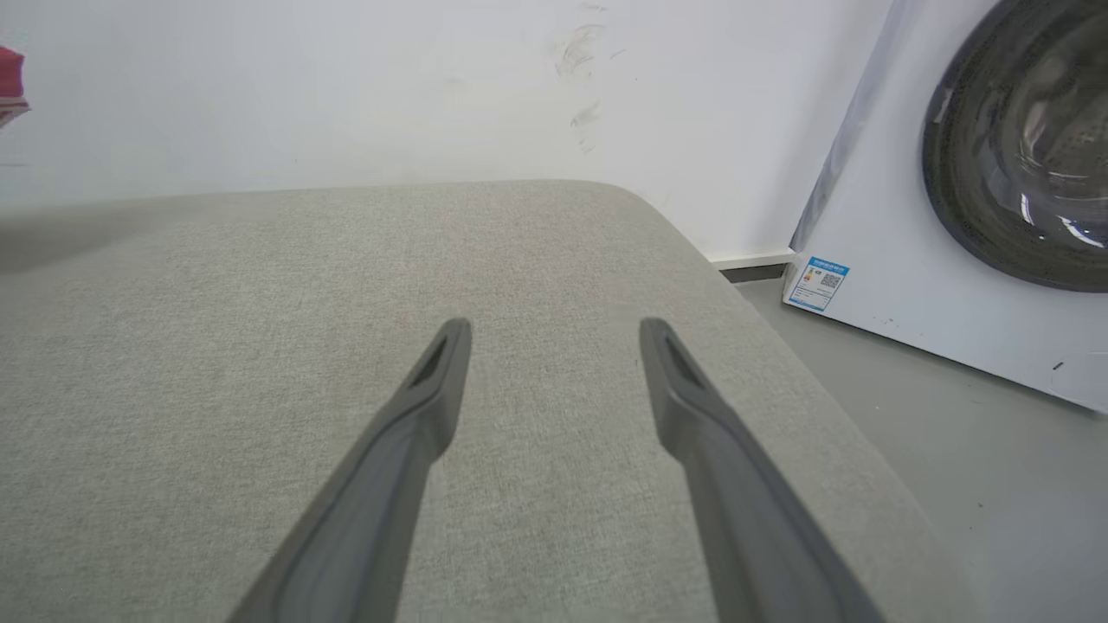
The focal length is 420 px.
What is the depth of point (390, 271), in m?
0.312
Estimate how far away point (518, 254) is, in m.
0.349
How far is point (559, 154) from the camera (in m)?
0.701
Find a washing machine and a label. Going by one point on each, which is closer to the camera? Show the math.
Washing machine: pixel (995, 173), depth ≈ 60.6 cm
Label: pixel (817, 282), depth ≈ 83.5 cm
Compare the depths: 60.6 < 83.5
Answer: washing machine
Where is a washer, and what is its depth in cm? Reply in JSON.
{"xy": [900, 260], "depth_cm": 74.1}
